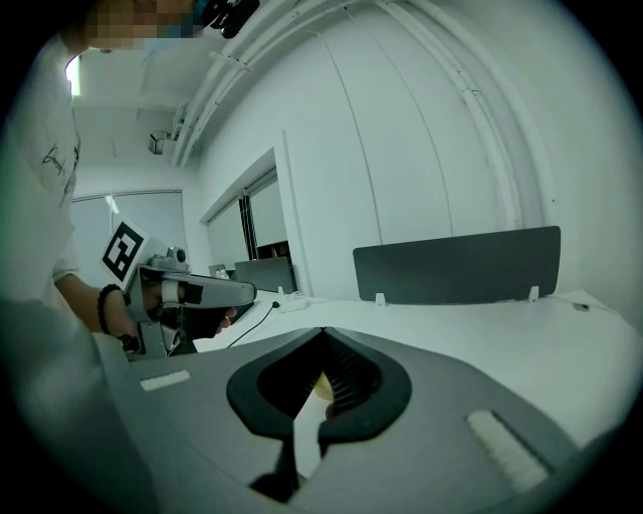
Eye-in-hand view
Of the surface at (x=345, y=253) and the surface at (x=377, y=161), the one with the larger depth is the surface at (x=345, y=253).
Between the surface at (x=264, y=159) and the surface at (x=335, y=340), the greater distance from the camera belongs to the surface at (x=264, y=159).
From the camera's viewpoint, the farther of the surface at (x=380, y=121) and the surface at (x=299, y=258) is the surface at (x=299, y=258).
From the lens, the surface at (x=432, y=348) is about 30.2 centimetres away.
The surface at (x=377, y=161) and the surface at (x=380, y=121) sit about 20.2 centimetres from each other.
